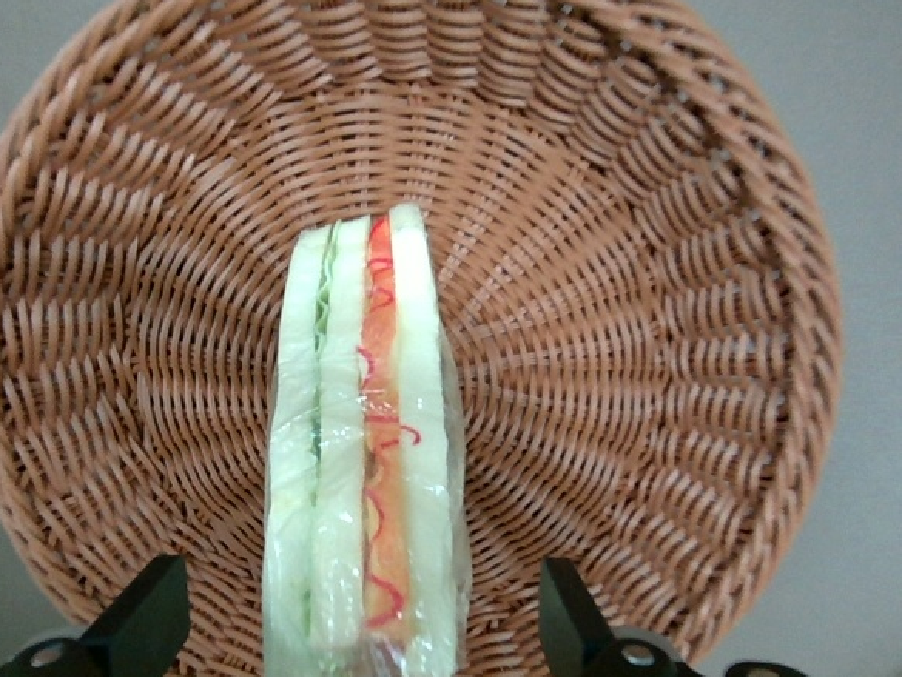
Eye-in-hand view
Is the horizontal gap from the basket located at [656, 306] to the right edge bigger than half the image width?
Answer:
No.
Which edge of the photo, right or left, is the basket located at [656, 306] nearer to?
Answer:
Right.
